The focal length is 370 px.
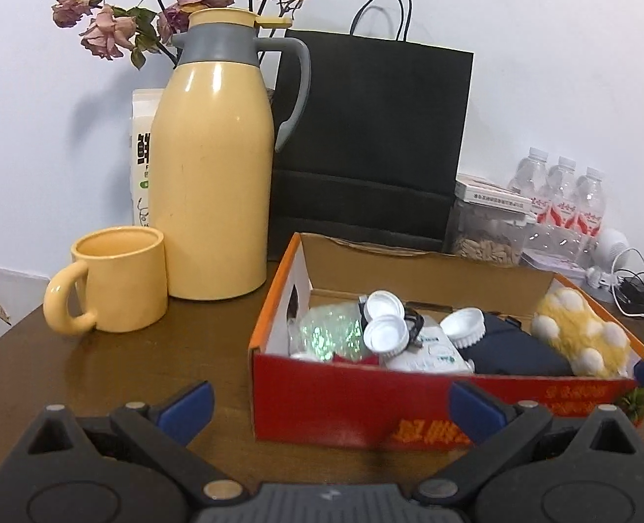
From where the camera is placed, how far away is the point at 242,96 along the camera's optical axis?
335mm

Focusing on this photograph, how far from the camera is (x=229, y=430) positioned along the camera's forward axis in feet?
0.716

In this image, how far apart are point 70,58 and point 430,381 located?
834mm

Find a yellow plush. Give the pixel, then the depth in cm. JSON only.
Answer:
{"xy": [580, 332], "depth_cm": 24.4}

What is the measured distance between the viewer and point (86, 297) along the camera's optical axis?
286 mm

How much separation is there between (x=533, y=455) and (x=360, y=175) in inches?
17.19

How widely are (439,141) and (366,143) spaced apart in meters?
0.095

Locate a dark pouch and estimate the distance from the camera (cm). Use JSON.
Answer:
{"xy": [511, 352], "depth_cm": 25.7}

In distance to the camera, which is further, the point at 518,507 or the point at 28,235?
the point at 28,235

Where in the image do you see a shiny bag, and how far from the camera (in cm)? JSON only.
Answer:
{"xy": [324, 332], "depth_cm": 25.4}

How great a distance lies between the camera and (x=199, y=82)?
1.042ft

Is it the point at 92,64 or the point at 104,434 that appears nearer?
the point at 104,434

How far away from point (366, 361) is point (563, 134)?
56.7cm

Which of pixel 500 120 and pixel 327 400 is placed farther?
pixel 500 120

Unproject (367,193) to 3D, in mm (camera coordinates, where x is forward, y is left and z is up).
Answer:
(480, -60, 91)

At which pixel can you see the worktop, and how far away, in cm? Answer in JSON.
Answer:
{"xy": [88, 381], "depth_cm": 23.7}

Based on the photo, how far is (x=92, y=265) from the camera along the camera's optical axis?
274mm

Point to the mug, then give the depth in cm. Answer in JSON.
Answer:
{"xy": [113, 278], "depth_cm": 28.6}

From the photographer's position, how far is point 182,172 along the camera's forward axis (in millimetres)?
334

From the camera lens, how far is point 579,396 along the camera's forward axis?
0.189m

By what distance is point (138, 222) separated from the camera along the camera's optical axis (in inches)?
17.60

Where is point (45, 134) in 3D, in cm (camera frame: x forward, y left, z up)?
(59.1, 59.5, 28.7)
